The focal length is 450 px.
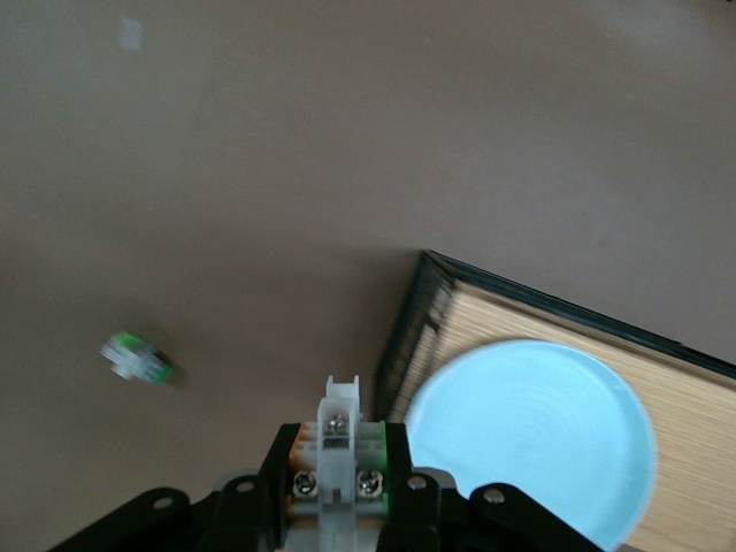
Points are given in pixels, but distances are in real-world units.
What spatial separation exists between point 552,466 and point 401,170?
0.308 meters

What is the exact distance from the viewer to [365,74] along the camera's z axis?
0.458 metres

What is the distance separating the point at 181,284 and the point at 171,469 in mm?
227

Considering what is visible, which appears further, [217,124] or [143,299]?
[143,299]

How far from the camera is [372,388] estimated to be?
50.4 centimetres

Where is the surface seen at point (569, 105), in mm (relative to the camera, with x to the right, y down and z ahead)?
(203, -180, 452)

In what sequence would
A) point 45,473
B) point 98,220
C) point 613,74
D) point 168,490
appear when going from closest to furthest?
point 168,490 → point 613,74 → point 98,220 → point 45,473

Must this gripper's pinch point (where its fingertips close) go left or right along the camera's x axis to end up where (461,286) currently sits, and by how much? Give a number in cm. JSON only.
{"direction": "right", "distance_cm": 7.1}

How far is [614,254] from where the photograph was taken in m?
0.471

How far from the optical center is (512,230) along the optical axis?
1.550ft

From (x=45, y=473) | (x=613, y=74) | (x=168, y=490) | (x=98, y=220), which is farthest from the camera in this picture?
(x=45, y=473)

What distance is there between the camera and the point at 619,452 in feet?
1.053

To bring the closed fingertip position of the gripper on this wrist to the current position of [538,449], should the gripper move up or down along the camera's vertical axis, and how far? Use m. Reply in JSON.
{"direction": "down", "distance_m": 0.061}

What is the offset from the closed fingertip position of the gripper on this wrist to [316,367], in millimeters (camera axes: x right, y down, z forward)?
(-52, 36, 340)

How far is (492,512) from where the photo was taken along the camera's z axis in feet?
0.338

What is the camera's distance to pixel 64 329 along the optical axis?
0.513 metres

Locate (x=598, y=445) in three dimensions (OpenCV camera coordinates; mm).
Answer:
(166, 120, 323)

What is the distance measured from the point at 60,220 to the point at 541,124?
0.533 m

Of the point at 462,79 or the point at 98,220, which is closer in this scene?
the point at 462,79

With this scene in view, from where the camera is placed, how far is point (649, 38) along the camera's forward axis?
44.0cm

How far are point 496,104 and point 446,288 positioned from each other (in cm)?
24.8

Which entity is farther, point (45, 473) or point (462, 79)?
point (45, 473)

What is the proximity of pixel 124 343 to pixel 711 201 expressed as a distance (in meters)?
0.641

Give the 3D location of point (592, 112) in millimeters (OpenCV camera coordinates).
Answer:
(226, -173, 452)

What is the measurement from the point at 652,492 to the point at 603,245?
9.55 inches

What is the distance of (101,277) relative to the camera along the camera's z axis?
1.646 ft

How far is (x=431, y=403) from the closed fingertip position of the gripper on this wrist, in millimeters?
158
